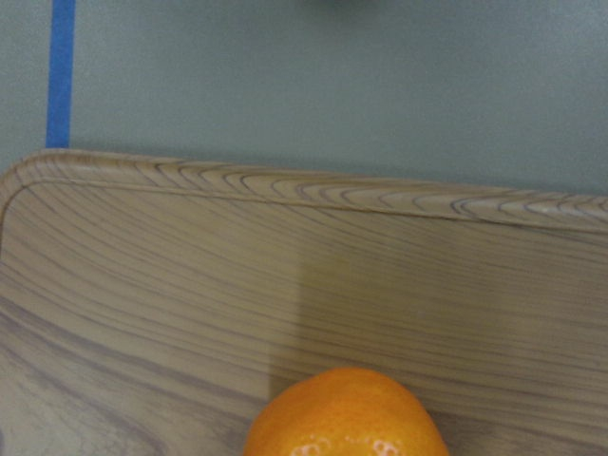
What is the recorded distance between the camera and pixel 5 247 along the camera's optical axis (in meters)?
0.172

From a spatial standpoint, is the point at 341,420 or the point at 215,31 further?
the point at 215,31

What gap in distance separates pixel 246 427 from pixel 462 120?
0.477 feet

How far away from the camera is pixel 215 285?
0.546 feet

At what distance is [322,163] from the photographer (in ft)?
0.587

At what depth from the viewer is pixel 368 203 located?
16.5 centimetres

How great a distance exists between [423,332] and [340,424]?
50 millimetres

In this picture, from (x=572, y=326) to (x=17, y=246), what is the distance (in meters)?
0.211

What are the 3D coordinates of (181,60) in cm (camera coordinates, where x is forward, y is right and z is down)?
(18.1, -5.0, -7.0)

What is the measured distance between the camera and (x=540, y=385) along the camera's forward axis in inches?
6.29

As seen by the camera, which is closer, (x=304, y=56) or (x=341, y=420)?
(x=341, y=420)

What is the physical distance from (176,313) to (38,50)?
0.125 metres

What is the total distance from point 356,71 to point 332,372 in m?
0.117

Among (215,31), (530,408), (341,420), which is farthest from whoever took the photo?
(215,31)

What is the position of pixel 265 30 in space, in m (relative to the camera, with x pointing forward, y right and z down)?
(0.180, -0.016, -0.081)

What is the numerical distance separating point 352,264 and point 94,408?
0.371 ft

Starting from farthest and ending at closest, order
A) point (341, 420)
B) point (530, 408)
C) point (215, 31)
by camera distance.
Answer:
point (215, 31) > point (530, 408) > point (341, 420)

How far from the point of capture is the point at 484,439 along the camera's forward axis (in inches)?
6.34

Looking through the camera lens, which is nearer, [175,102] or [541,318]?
[541,318]

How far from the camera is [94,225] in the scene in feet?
0.555

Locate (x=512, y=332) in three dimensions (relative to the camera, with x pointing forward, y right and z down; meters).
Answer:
(0.160, 0.075, 0.037)

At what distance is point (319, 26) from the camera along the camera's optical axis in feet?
0.587

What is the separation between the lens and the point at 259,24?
0.180 meters
